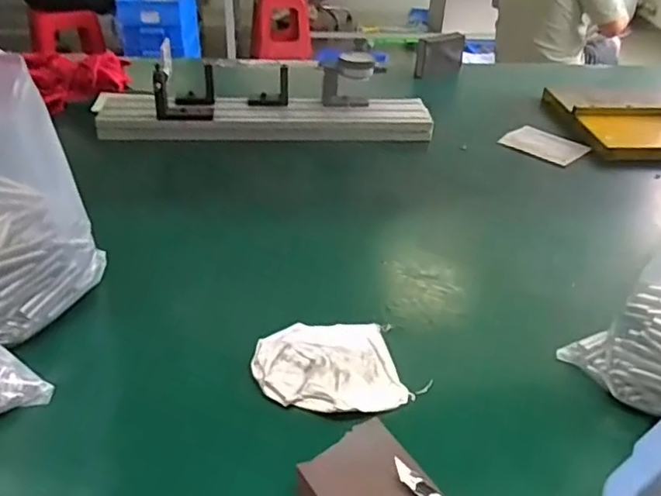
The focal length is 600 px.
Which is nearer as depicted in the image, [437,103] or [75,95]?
[75,95]

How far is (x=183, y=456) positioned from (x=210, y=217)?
457mm

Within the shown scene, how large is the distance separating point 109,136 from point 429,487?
0.70 meters

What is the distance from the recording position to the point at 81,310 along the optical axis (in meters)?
0.56

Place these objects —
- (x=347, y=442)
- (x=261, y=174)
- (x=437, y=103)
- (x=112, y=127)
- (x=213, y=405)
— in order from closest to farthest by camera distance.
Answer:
1. (x=347, y=442)
2. (x=213, y=405)
3. (x=112, y=127)
4. (x=261, y=174)
5. (x=437, y=103)

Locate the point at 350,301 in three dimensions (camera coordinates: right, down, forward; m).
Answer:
(0.035, 0.096, 1.057)

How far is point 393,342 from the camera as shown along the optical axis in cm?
104.4

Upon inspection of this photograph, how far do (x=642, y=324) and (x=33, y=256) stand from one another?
1.555 feet

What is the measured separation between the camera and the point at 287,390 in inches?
18.09

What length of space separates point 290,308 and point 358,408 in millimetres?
589

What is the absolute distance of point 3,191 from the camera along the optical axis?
510 millimetres

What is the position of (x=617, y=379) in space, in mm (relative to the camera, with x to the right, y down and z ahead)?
(224, 103, 465)

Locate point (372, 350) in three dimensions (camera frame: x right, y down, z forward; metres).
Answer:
(0.036, 0.088, 0.509)

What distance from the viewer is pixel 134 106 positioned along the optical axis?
89.2cm

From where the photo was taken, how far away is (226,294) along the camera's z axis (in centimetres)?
98.6

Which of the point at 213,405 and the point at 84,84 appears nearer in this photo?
the point at 213,405

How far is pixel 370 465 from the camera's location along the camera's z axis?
1.256 feet

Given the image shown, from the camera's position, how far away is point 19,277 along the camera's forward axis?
480 mm

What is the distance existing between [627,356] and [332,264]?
0.62 meters

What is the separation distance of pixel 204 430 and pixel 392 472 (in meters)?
0.27

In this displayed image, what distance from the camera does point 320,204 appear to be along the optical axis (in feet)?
3.31

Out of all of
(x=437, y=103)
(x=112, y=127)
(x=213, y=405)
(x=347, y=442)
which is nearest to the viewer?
(x=347, y=442)

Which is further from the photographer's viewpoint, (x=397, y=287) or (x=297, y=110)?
(x=397, y=287)
